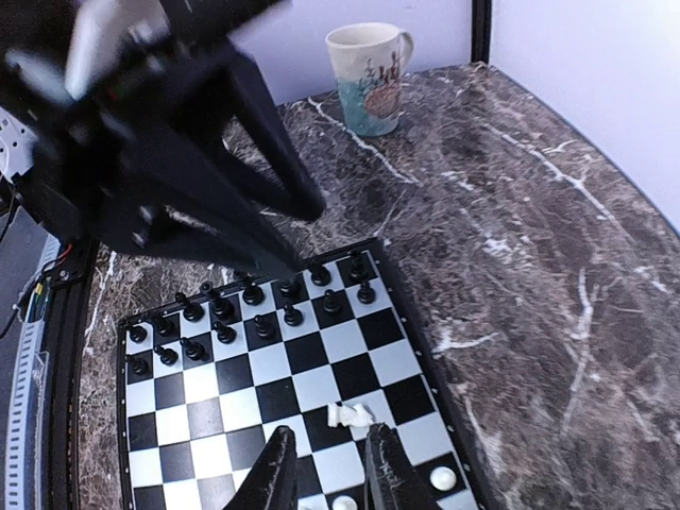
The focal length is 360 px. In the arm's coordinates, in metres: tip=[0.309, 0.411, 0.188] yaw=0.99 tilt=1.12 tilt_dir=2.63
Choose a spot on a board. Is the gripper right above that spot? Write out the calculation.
Board: at (197, 420)
Going straight down, the gripper lands at: (364, 476)
Offset right in the image ≈ -0.133 m
Offset up in the image ≈ 0.041 m
Image right, in the arm's axes = (cos(yaw), sin(yaw)) = (cos(0.99), sin(0.99)) = (0.549, 0.836)
Image up, in the arm's axes = (-sin(yaw), cos(yaw)) = (-0.836, 0.549)
Move = offset right · image right + offset up · image up = -0.133 · (0.549, 0.836) + 0.041 · (-0.836, 0.549) = (-0.107, -0.089) m
New position = tip + move = (0.309, 0.411) + (-0.107, -0.089) = (0.202, 0.322) m
Length of the move = √((-0.107)² + (-0.089)²) = 0.139 m
Lined up (within 0.02 m)? 0.139 ≥ 0.02, so no
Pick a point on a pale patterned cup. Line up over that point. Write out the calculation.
Pale patterned cup: at (372, 53)
Going straight down, the gripper lands at: (364, 476)
Offset right in the image ≈ 0.039 m
Offset up in the image ≈ 0.399 m
Image right, in the arm's axes = (cos(yaw), sin(yaw)) = (cos(0.99), sin(0.99)) = (0.549, 0.836)
Image up, in the arm's axes = (-sin(yaw), cos(yaw)) = (-0.836, 0.549)
Move = offset right · image right + offset up · image up = 0.039 · (0.549, 0.836) + 0.399 · (-0.836, 0.549) = (-0.312, 0.252) m
New position = tip + move = (0.309, 0.411) + (-0.312, 0.252) = (-0.003, 0.663) m
Length of the move = √((-0.312)² + 0.252²) = 0.401 m
Lined up already (within 0.02 m)? 0.401 ≥ 0.02, so no
